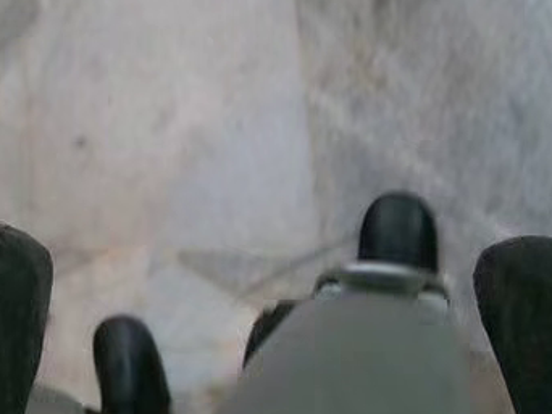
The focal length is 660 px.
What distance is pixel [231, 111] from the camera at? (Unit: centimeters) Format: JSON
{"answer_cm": 66.9}

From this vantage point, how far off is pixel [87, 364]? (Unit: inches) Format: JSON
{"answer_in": 27.2}

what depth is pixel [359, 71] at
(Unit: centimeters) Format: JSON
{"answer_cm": 64.4}

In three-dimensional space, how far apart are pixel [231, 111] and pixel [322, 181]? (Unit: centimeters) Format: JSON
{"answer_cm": 11.7}

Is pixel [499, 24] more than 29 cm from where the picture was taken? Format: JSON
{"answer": true}

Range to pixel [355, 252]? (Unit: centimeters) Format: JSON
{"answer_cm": 63.8}

